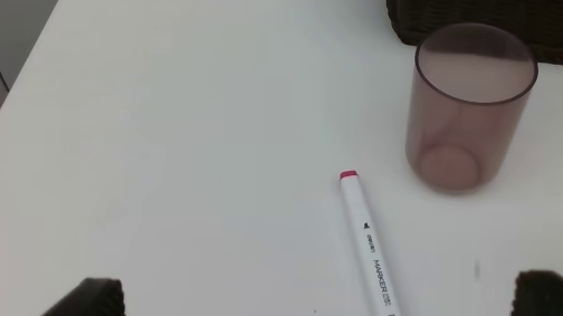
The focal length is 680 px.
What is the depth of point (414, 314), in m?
0.358
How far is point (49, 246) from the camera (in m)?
0.391
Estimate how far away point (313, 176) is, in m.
0.417
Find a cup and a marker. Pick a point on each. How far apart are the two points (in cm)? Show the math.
Cup: pixel (469, 106), depth ≈ 34.2 cm
Marker: pixel (380, 276), depth ≈ 36.0 cm
Offset across the image ≈ 9.9 cm
Depth offset = 36.0 - 34.2 = 1.8 cm
Straight-line distance = √(offset across the image² + depth offset²) = √(9.9² + 1.8²) = 10.1 cm
